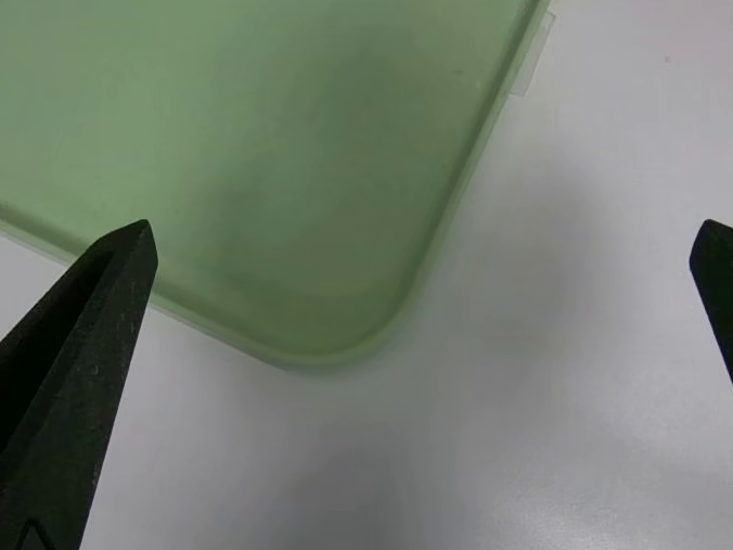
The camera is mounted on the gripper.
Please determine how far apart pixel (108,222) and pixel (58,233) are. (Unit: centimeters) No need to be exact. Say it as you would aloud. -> Two centimetres
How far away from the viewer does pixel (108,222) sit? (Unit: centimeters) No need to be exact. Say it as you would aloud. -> Twenty-four centimetres
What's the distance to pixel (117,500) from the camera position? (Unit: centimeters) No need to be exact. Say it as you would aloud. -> Twenty-two centimetres
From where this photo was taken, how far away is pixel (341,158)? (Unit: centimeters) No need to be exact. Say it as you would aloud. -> Twenty-three centimetres
